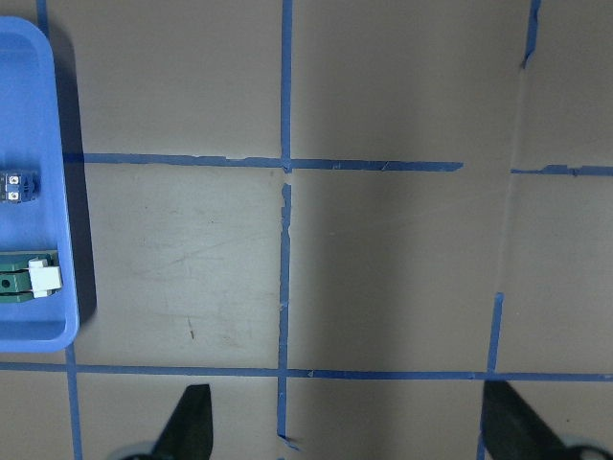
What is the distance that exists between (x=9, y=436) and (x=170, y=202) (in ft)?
1.141

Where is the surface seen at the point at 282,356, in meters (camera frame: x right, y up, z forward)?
(-0.031, -0.142, 0.507)

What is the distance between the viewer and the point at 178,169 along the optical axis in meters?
0.464

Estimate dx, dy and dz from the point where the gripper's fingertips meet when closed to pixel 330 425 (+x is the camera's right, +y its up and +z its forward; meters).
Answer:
(0.013, -0.172, 0.365)

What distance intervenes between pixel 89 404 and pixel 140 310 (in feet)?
0.439

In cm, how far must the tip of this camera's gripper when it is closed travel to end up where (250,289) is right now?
34.0

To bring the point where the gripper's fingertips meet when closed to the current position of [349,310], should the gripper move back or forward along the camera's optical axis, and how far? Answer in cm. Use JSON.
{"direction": "forward", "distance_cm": 33.7}

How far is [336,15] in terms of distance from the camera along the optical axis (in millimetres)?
437

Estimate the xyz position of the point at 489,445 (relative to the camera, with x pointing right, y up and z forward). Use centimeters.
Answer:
(5.7, -6.7, 14.0)

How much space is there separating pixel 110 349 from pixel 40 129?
0.812 feet

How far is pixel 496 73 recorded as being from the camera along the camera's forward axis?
45.0cm

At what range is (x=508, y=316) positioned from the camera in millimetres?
502

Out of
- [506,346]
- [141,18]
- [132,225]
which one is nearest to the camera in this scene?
[141,18]

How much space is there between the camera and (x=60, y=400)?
514mm

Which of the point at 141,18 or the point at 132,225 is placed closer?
the point at 141,18

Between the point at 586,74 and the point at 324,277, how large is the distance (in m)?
0.342

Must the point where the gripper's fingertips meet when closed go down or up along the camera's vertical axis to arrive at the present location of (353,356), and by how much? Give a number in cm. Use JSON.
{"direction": "down", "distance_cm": 8.6}

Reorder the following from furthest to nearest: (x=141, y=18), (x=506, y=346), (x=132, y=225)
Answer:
(x=506, y=346), (x=132, y=225), (x=141, y=18)

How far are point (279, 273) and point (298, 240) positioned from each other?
0.142ft

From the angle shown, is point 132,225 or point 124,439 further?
point 124,439

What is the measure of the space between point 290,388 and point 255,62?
1.179 feet

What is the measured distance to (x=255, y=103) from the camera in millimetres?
452

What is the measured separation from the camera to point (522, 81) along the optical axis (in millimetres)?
452

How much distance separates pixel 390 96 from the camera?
0.453 meters

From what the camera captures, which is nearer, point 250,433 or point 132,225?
point 132,225

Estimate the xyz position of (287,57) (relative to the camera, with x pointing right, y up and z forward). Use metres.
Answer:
(-0.021, 0.175, 0.444)

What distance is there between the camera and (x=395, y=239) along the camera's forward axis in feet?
1.581
